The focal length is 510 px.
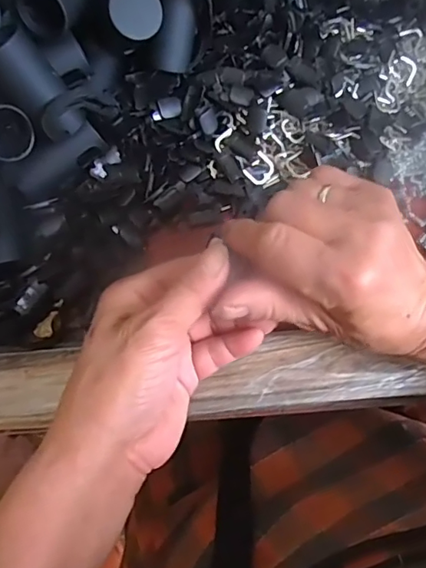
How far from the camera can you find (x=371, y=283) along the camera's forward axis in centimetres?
20.6

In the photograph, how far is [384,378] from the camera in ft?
0.957

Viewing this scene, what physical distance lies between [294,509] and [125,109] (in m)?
0.275

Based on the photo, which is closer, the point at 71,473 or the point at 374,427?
the point at 71,473

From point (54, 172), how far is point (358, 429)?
0.266 metres

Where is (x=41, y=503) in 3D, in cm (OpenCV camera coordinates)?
(-6.5, 8.3, 19.8)

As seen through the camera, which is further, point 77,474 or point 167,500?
point 167,500

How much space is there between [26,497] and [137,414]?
5.1 centimetres

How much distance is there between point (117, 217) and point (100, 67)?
0.102m

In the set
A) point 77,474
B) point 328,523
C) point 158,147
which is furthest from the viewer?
point 158,147

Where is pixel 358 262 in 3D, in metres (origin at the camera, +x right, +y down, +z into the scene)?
(0.058, -0.008, 0.203)

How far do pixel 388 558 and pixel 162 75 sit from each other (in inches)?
12.45

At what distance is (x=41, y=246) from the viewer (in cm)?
33.4

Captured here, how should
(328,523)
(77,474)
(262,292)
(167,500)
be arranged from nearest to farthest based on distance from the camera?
(77,474), (262,292), (328,523), (167,500)

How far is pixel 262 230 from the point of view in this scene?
0.716 ft

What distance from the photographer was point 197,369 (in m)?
0.258

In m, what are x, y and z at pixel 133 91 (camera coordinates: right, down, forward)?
(-0.053, -0.129, 0.342)

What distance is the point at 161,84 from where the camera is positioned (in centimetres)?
34.3

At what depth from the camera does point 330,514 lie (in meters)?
0.298

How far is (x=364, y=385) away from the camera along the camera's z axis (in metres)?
0.292

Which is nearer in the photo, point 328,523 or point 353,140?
point 328,523

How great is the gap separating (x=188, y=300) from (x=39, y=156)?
0.155 m

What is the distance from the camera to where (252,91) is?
0.339 metres
